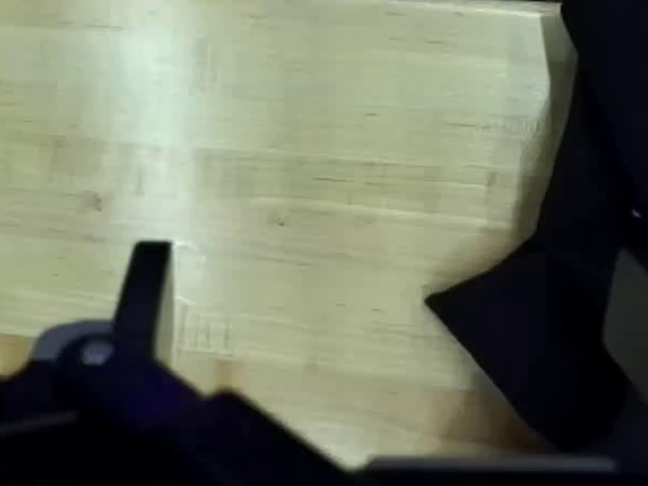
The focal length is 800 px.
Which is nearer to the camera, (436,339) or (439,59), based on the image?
(439,59)

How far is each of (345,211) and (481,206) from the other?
63 mm

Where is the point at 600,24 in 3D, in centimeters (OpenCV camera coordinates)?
(11.2, -9.0, 33.4)

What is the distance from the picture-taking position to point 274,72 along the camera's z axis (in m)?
0.372

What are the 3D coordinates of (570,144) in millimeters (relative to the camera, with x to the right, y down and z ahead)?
(103, -42, 345)

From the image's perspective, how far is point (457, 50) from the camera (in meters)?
0.365

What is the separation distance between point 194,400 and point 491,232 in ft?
0.981

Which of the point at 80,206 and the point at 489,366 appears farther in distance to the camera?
the point at 80,206

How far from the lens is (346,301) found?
391mm

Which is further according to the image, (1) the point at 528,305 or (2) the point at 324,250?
(2) the point at 324,250

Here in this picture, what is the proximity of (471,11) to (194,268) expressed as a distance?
17.8 centimetres

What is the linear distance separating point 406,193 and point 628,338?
22.5 centimetres

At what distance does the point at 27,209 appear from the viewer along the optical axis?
394 mm

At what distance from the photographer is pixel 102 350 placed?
0.112 meters

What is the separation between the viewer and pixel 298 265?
1.278ft

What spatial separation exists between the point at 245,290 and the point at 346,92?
0.356 feet

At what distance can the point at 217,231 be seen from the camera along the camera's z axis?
1.277ft

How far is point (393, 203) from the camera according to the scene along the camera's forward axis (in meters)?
0.380

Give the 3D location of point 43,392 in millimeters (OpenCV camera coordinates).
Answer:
(-39, 21, 109)

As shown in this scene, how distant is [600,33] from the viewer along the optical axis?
33.3cm

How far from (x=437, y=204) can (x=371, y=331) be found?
0.069m
